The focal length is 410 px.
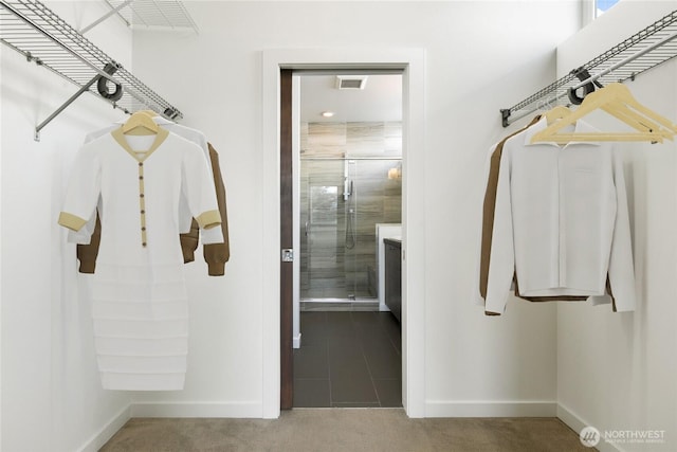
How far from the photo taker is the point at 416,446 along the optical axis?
209 centimetres

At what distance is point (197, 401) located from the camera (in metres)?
2.40

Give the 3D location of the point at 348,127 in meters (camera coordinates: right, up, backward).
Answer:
(0.14, 1.36, -5.66)

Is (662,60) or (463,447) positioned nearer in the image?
(662,60)

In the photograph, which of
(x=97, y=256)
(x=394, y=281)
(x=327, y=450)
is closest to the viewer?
(x=97, y=256)

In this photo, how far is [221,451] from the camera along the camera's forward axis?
6.70 feet

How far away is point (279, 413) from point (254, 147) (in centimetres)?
157

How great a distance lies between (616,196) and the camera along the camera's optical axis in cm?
169

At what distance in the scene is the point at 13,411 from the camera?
1.50 meters

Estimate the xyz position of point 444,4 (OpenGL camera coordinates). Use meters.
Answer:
(0.62, 1.30, -2.40)

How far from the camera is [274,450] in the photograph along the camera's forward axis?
2051 millimetres

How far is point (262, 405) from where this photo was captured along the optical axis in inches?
94.0

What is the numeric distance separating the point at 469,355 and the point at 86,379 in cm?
203

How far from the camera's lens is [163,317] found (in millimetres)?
1548

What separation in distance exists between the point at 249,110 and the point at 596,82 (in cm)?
175

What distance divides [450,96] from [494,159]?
0.74 metres

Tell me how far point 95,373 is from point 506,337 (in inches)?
88.2

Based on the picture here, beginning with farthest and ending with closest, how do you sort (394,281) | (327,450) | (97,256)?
(394,281) > (327,450) > (97,256)

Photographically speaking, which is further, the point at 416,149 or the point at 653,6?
the point at 416,149

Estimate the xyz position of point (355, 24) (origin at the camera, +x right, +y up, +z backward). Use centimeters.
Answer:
(10, 118, -240)

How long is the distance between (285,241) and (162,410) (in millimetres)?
1211

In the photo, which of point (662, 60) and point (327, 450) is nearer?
point (662, 60)

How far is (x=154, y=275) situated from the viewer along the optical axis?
153 centimetres
